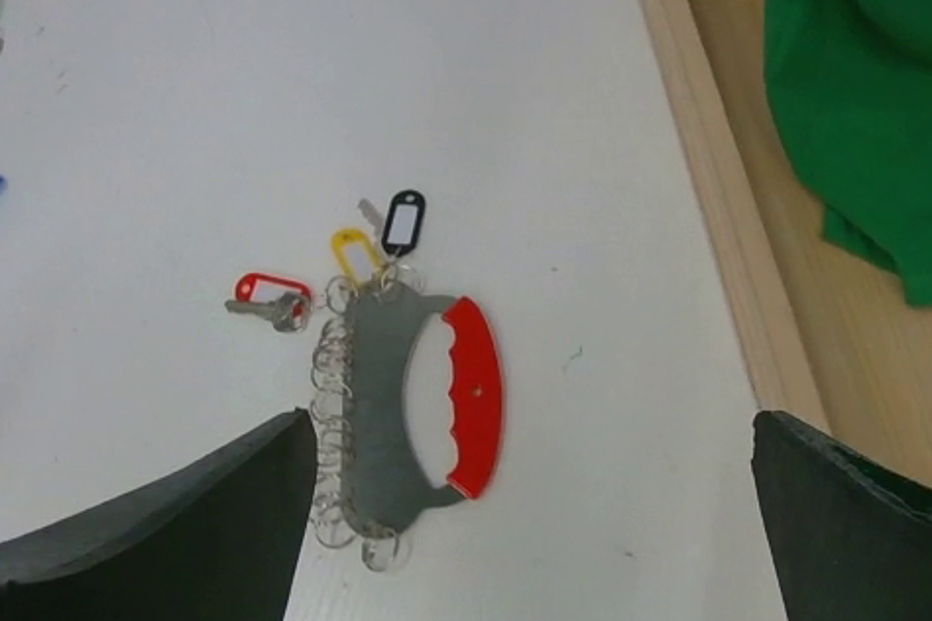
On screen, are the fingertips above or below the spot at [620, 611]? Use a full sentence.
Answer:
The fingertips appear above the spot at [620, 611] in the image.
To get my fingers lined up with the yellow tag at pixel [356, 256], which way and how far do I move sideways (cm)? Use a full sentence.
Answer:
The arm's lateral step to align the jaws with the yellow tag at pixel [356, 256] is 11.0 cm left.
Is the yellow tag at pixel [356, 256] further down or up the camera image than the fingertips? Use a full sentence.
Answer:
In the camera image, the yellow tag at pixel [356, 256] appears further up.
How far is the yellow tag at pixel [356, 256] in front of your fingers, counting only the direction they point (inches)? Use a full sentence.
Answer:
The yellow tag at pixel [356, 256] lies ahead of the gripper tips, along the gripper axis, by 10.0 in.
